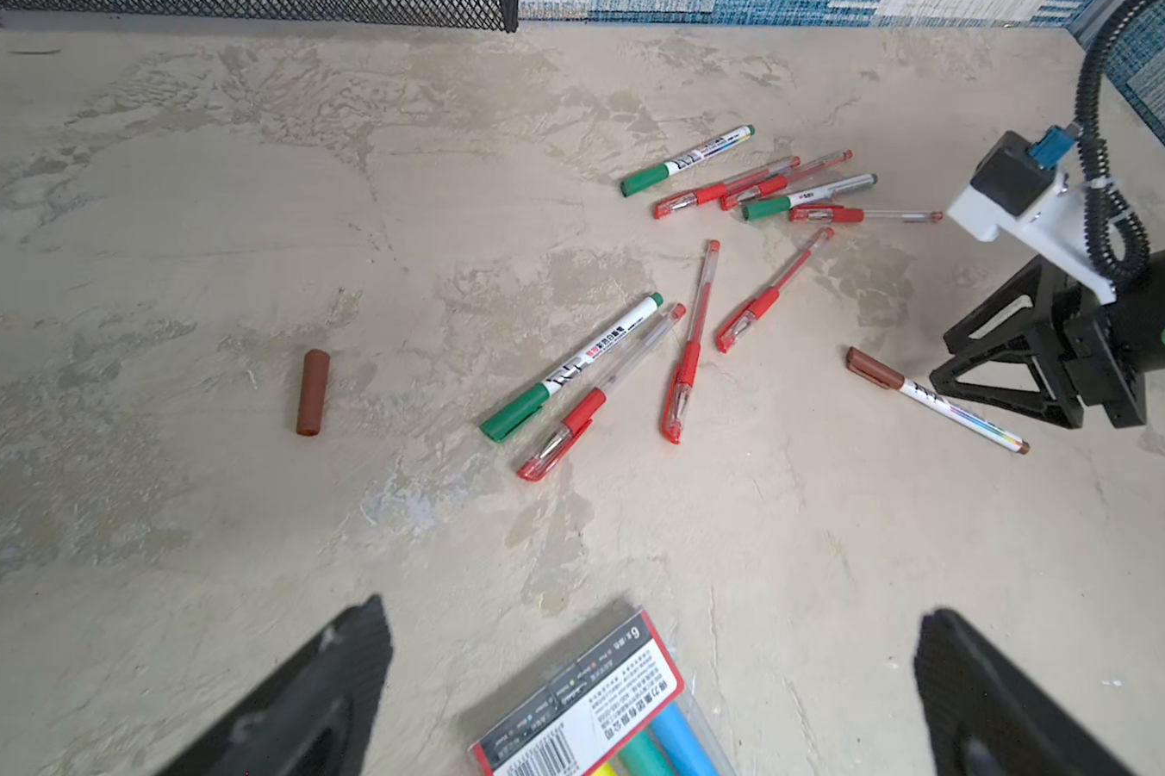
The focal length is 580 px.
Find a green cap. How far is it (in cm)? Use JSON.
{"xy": [507, 419], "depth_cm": 32.5}
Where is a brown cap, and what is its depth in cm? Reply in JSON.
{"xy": [858, 362], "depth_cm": 40.8}
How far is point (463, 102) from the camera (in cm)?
43.9
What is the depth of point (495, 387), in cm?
34.3
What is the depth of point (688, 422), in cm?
36.3
